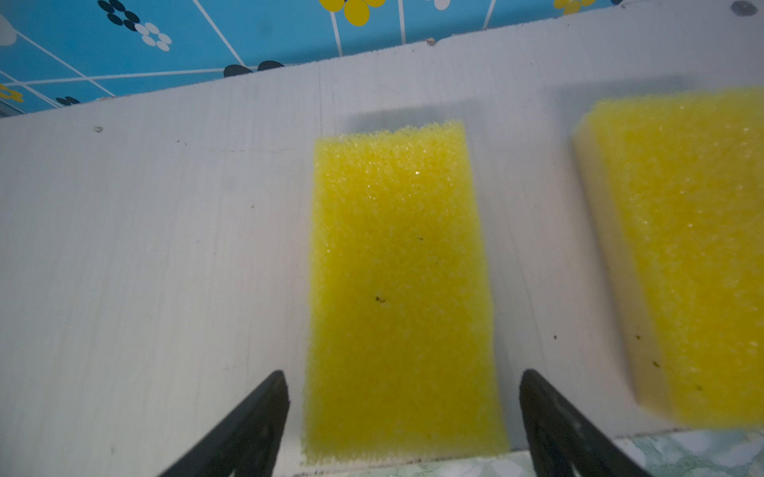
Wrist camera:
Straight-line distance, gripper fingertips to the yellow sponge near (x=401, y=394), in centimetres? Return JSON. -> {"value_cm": 0.7}
